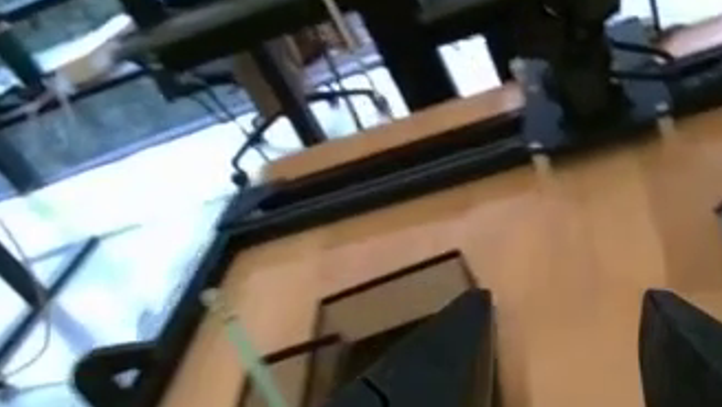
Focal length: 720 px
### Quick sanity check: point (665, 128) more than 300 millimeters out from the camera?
Yes.

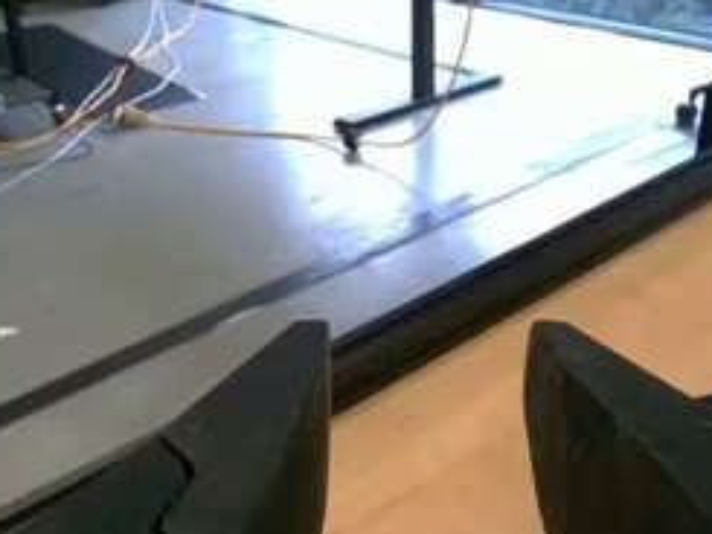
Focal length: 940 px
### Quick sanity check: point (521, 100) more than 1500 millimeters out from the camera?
Yes.

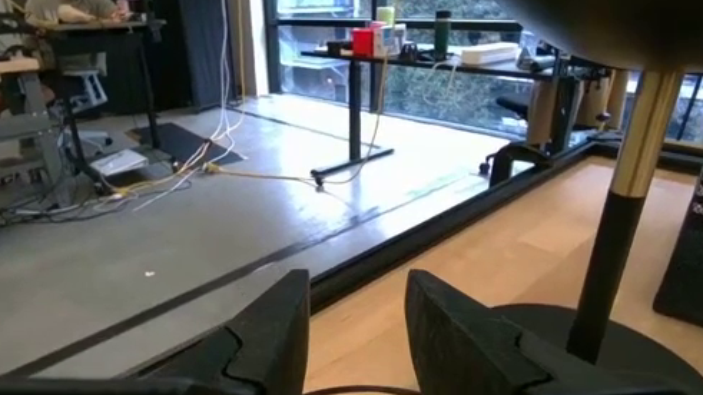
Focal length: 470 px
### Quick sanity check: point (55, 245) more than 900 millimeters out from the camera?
Yes.

